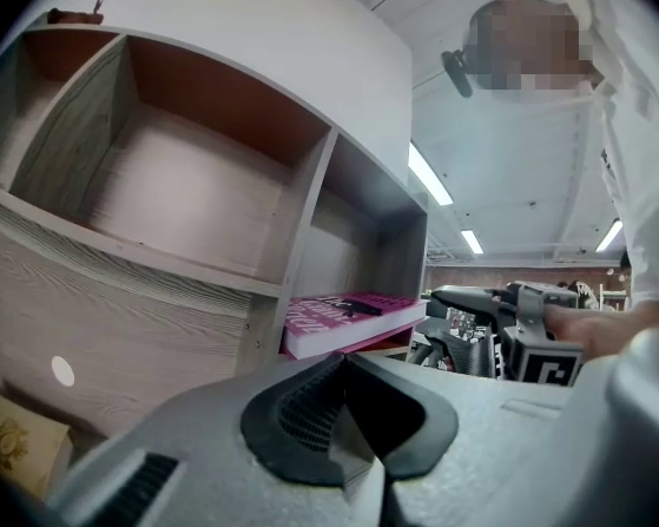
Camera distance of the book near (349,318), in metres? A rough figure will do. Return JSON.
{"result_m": 0.19}
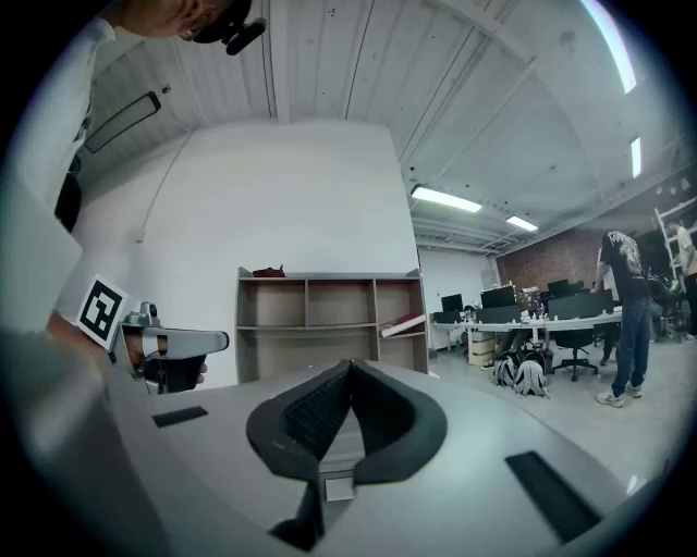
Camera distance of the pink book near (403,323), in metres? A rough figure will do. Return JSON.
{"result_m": 0.70}
